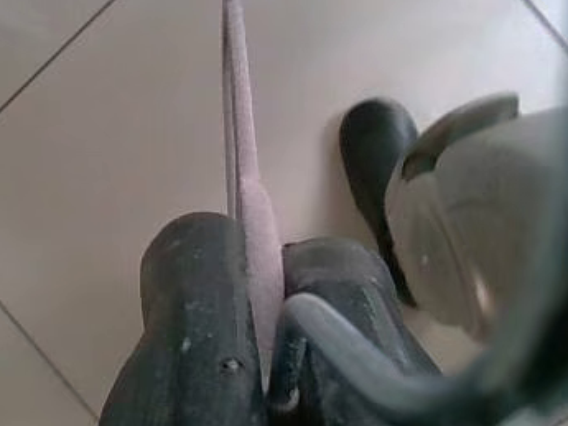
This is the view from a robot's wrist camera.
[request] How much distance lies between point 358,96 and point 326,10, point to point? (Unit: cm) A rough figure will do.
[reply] 8 centimetres
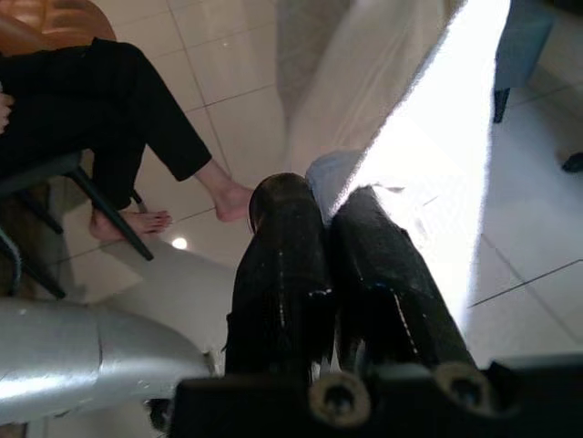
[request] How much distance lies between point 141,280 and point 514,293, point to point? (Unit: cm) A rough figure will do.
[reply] 97 centimetres
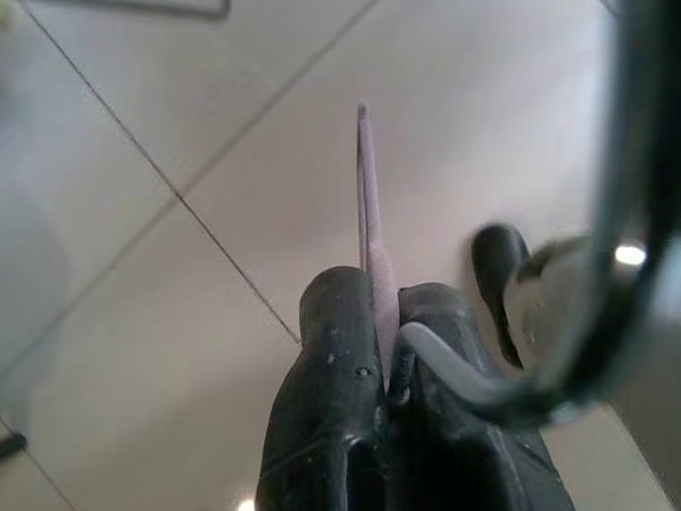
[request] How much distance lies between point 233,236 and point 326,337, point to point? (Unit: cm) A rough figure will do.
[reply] 59 centimetres
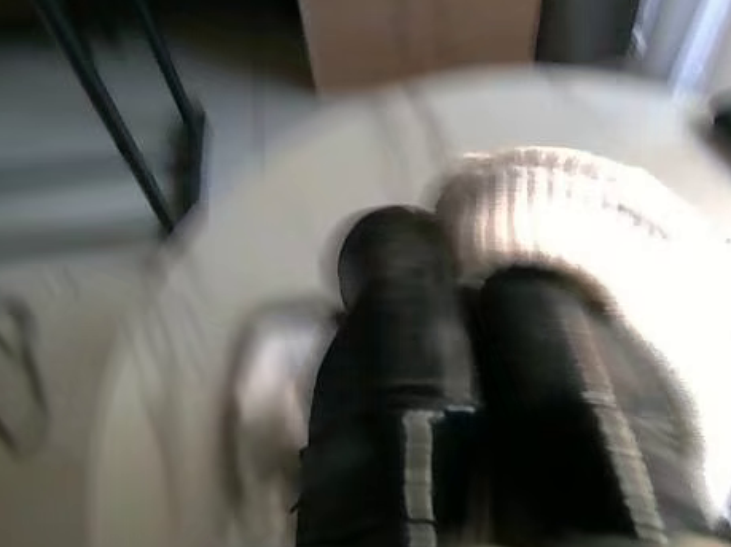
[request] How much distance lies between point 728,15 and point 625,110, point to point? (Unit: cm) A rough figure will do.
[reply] 53 centimetres
